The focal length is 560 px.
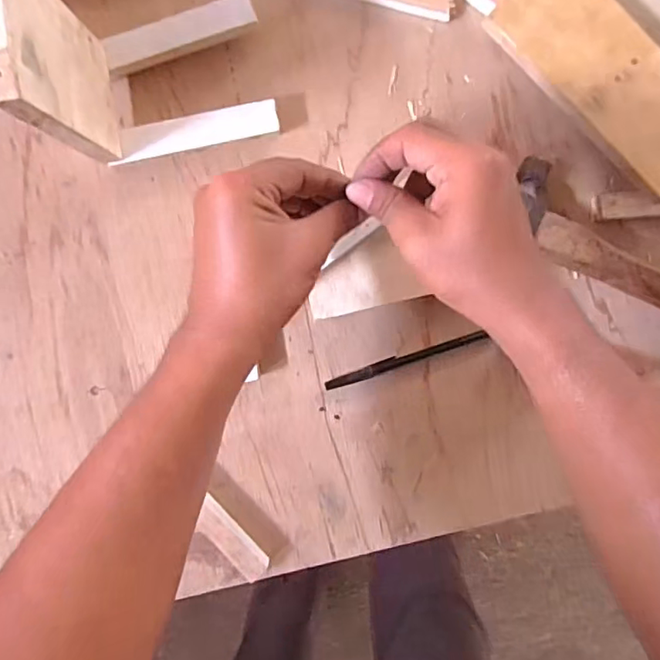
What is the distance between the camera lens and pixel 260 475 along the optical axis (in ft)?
1.516

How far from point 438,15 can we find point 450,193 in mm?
241

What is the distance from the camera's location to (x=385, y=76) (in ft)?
1.476

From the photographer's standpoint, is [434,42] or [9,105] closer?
[9,105]

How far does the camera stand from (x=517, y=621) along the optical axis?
4.009ft

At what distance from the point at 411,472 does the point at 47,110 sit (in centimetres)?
36.8

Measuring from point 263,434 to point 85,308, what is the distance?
17.8 cm

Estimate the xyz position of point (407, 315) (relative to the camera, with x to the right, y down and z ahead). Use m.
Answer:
(0.064, -0.013, 0.459)

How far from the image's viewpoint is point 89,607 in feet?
0.835

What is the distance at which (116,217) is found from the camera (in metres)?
0.448

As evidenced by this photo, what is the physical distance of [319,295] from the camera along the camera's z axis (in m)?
0.438

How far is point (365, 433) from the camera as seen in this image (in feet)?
1.521

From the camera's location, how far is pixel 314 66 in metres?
0.450

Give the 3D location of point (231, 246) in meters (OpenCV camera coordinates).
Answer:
(-0.054, -0.046, 0.302)

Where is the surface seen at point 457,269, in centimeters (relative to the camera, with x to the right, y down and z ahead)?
(6.9, -3.3, 30.2)

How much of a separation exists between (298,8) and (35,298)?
12.70 inches

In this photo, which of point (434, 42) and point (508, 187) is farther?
point (434, 42)

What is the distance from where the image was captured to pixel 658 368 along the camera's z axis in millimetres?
452

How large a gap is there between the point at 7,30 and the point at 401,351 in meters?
0.340

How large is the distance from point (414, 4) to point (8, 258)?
39.3 cm
